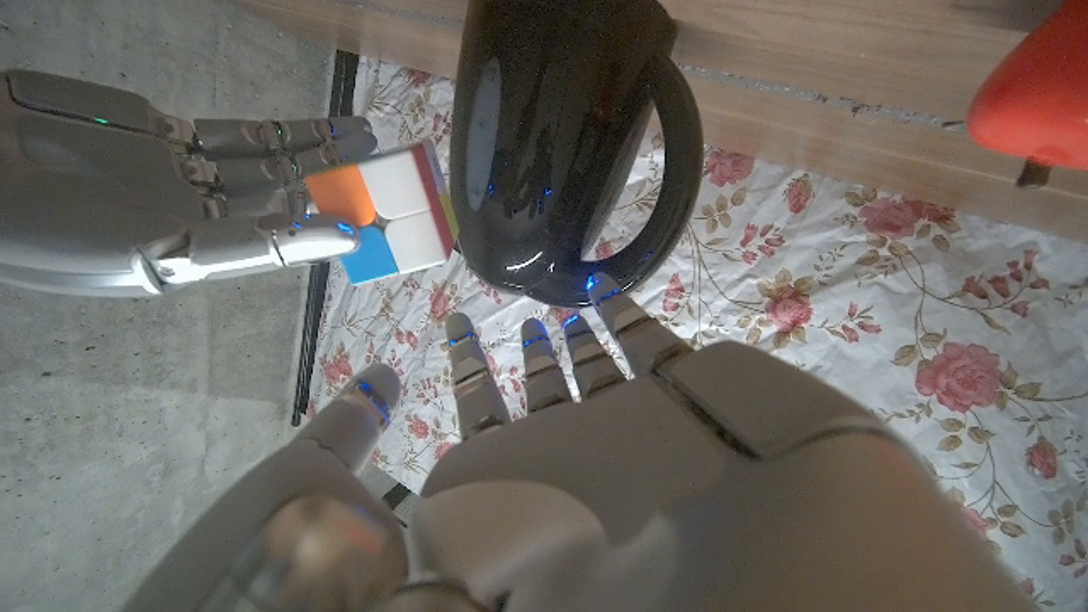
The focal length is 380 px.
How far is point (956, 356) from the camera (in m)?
0.466
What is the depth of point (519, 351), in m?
0.731
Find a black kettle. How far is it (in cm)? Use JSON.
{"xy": [568, 70], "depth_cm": 24.1}
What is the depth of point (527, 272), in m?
0.315
